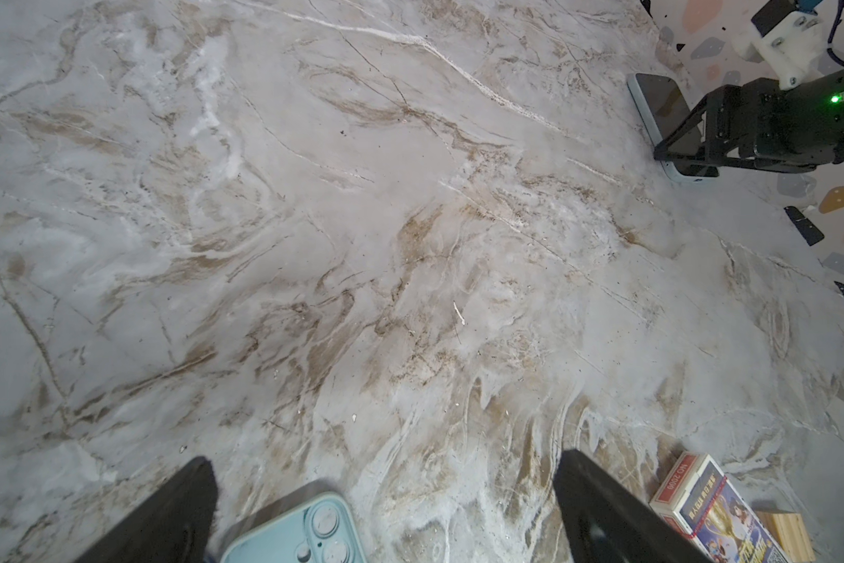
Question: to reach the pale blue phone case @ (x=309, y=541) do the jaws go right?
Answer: No

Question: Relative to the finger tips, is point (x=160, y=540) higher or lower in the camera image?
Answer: In the camera image, point (x=160, y=540) appears lower than the finger tips.

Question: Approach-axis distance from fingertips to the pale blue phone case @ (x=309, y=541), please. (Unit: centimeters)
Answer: The pale blue phone case @ (x=309, y=541) is 5.9 cm ahead.

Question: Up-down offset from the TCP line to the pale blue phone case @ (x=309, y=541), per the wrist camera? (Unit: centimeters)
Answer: Just 13.4 cm down.

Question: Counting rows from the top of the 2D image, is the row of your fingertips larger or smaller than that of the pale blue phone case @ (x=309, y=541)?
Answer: The row number is smaller for the fingertips.

